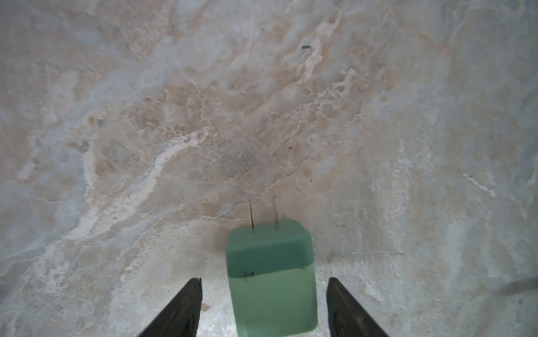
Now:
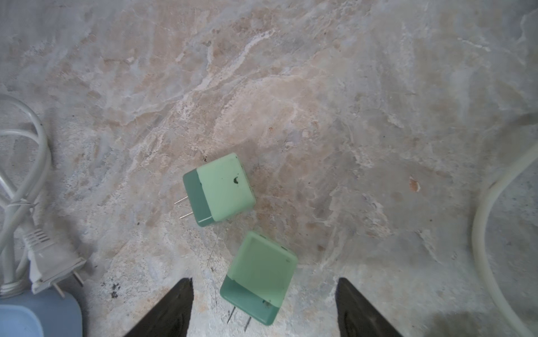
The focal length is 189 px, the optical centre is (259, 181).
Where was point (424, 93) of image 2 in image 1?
[412, 253]
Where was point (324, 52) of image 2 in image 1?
[288, 182]
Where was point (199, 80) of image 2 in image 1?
[72, 220]
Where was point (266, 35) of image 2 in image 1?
[194, 141]
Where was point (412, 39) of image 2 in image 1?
[409, 170]
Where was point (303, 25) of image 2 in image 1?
[257, 127]
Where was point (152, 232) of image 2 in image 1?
out of view
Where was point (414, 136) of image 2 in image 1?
[392, 311]
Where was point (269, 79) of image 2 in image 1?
[201, 223]
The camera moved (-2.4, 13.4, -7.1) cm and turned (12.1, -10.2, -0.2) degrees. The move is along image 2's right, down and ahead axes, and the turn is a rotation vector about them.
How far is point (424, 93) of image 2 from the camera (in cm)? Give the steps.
In image 1: (412, 253)
Lens distortion: small, but non-square pixels can throw off triangulation
Depth ≈ 15.9 cm
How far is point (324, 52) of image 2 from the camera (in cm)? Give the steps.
In image 1: (288, 182)
Lens distortion: small, but non-square pixels can throw off triangulation
Depth ≈ 17.4 cm
